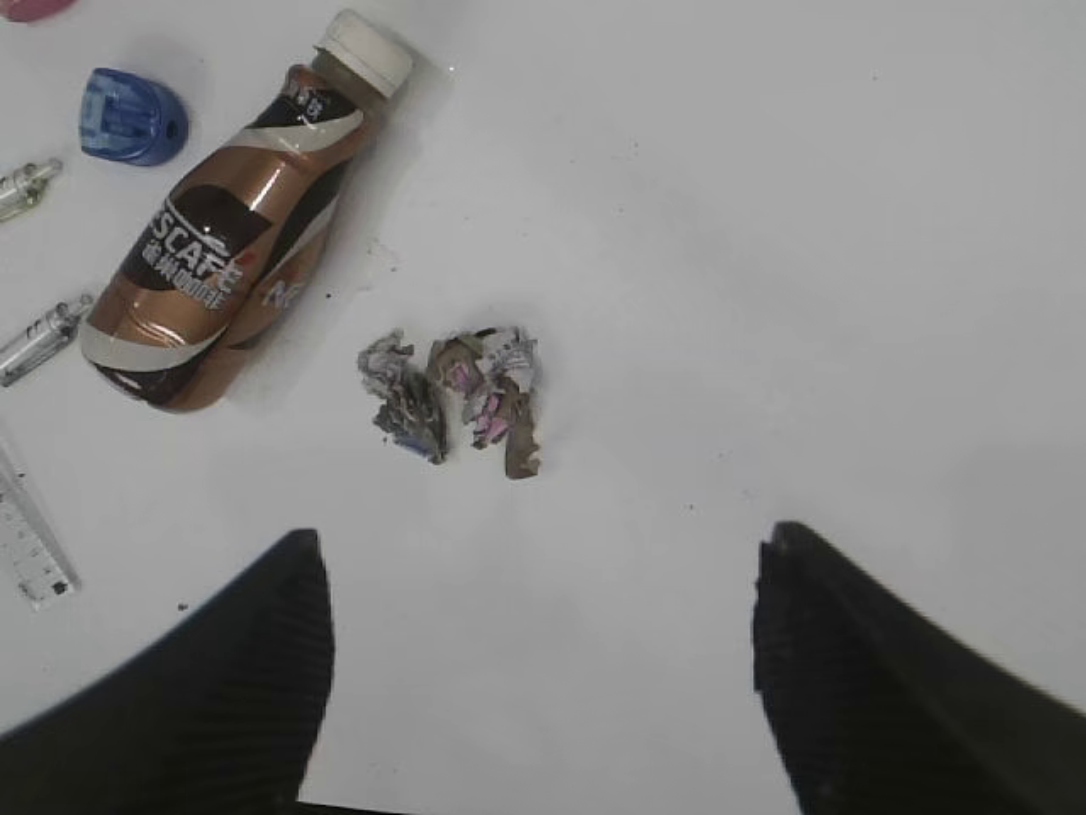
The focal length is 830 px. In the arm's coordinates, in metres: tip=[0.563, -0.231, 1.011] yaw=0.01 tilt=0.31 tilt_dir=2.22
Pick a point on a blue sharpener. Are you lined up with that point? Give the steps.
Blue sharpener: at (131, 114)
Spot straight below the gripper: (631, 342)
Error right in the picture ≈ -0.205 m
Error up in the picture ≈ 0.090 m
Picture right, in the arm's axes = (cos(yaw), sin(yaw)) = (cos(0.01), sin(0.01)) = (1.000, 0.010)
Picture up, in the arm's axes = (-sin(yaw), cos(yaw)) = (-0.010, 1.000)
Move = error right × picture right + error up × picture up = -0.205 × (1.000, 0.010) + 0.090 × (-0.010, 1.000) = (-0.206, 0.088) m
Target = tip + move = (0.563, -0.231) + (-0.206, 0.088) = (0.357, -0.143) m
Distance to move = √((-0.206)² + 0.088²) = 0.224 m
Lined up (within 0.02 m)? 0.224 ≥ 0.02, so no
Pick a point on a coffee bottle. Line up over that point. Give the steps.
Coffee bottle: at (238, 255)
Spot straight below the gripper: (631, 342)
Error right in the picture ≈ -0.139 m
Error up in the picture ≈ 0.035 m
Picture right, in the arm's axes = (cos(yaw), sin(yaw)) = (cos(0.01), sin(0.01)) = (1.000, 0.010)
Picture up, in the arm's axes = (-sin(yaw), cos(yaw)) = (-0.010, 1.000)
Move = error right × picture right + error up × picture up = -0.139 × (1.000, 0.010) + 0.035 × (-0.010, 1.000) = (-0.139, 0.034) m
Target = tip + move = (0.563, -0.231) + (-0.139, 0.034) = (0.424, -0.197) m
Distance to move = √((-0.139)² + 0.034²) = 0.143 m
Already lined up (within 0.02 m)? 0.143 ≥ 0.02, so no
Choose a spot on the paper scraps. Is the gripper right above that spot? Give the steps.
Paper scraps: at (491, 408)
Spot straight below the gripper: (631, 342)
Error right in the picture ≈ -0.053 m
Error up in the picture ≈ -0.024 m
Picture right, in the arm's axes = (cos(yaw), sin(yaw)) = (cos(0.01), sin(0.01)) = (1.000, 0.010)
Picture up, in the arm's axes = (-sin(yaw), cos(yaw)) = (-0.010, 1.000)
Move = error right × picture right + error up × picture up = -0.053 × (1.000, 0.010) + (-0.024) × (-0.010, 1.000) = (-0.053, -0.025) m
Target = tip + move = (0.563, -0.231) + (-0.053, -0.025) = (0.510, -0.256) m
Distance to move = √((-0.053)² + (-0.025)²) = 0.059 m
Lined up (within 0.02 m)? 0.059 ≥ 0.02, so no
